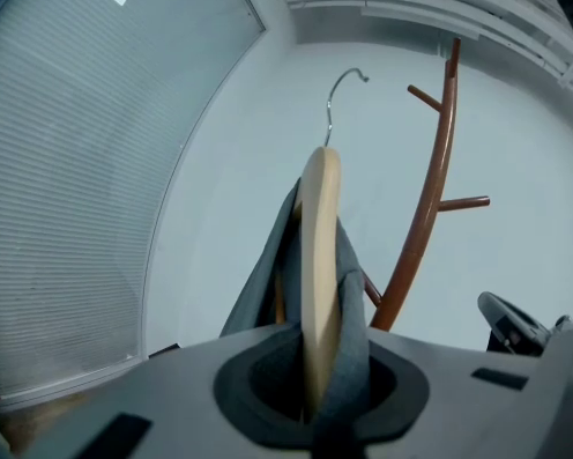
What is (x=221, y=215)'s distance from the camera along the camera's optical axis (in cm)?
87.3

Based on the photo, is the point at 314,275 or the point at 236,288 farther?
the point at 236,288

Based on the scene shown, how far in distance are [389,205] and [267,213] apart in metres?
0.515

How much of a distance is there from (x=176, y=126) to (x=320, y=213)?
0.835 m

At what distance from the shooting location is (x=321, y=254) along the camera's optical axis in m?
0.092

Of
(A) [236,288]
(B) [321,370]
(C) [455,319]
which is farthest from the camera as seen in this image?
(A) [236,288]

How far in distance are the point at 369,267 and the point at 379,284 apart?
80mm

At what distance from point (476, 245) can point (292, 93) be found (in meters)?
1.148

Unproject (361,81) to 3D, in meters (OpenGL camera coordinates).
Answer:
(0.351, 0.773, -0.689)

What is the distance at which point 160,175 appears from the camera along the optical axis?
2.145ft

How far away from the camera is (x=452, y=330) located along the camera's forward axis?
442 mm

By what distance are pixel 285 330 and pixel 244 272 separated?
0.749 metres

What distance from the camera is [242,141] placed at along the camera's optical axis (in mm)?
886

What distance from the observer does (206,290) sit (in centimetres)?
86.8

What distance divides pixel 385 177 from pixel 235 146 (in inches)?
30.31

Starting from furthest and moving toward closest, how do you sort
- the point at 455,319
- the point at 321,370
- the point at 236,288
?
the point at 236,288 > the point at 455,319 > the point at 321,370

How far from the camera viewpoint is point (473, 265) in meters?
0.441

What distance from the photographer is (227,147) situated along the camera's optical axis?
86.7cm

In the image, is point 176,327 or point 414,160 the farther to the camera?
point 176,327

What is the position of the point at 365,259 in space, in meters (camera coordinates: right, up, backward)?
(0.300, -0.115, -0.611)

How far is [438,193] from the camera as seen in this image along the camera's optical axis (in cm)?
18.6

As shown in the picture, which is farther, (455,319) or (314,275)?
(455,319)

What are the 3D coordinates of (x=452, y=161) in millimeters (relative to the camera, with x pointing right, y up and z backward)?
(679, 301, -506)
